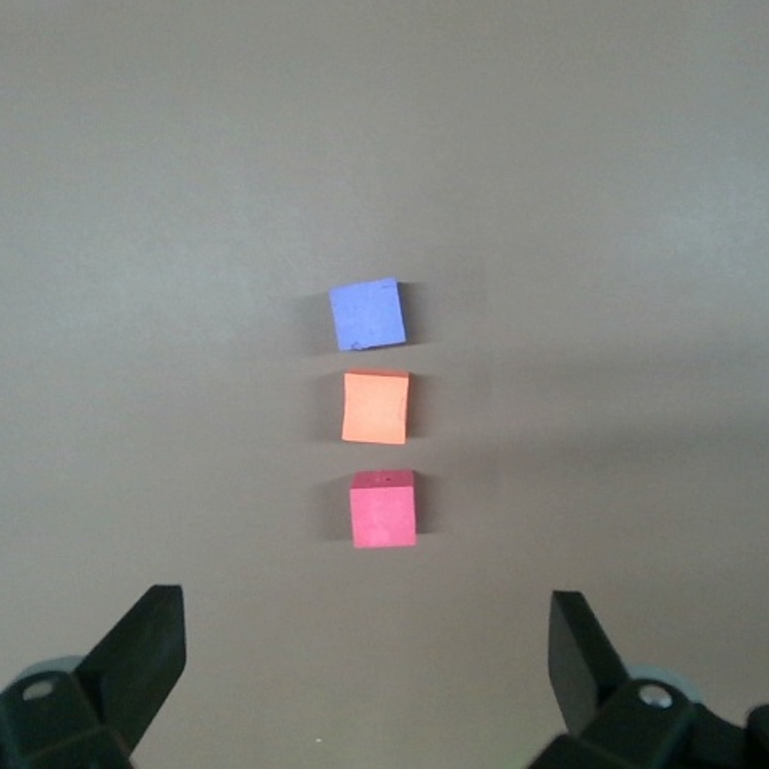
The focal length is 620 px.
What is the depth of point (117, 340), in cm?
63.0
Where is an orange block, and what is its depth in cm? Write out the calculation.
Pixel: (375, 393)
Endpoints: (373, 443), (377, 371)
Apparent size = √((377 - 373)² + (443 - 371)²) = 72 px
True size ≈ 6.8 cm
Distance from the camera = focal length · true size / apparent size = 620 · 6.8 / 72 = 58.6 cm
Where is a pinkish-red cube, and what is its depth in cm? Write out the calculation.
Pixel: (382, 495)
Endpoints: (382, 472), (384, 547)
Apparent size = √((384 - 382)² + (547 - 472)²) = 75 px
True size ≈ 7.4 cm
Distance from the camera = focal length · true size / apparent size = 620 · 7.4 / 75 = 61.2 cm
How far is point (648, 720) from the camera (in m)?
0.10
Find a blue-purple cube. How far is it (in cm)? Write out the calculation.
Pixel: (364, 308)
Endpoints: (335, 320), (401, 310)
Apparent size = √((401 - 335)² + (320 - 310)²) = 67 px
True size ≈ 6.1 cm
Distance from the camera = focal length · true size / apparent size = 620 · 6.1 / 67 = 56.4 cm
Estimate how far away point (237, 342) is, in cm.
63.0
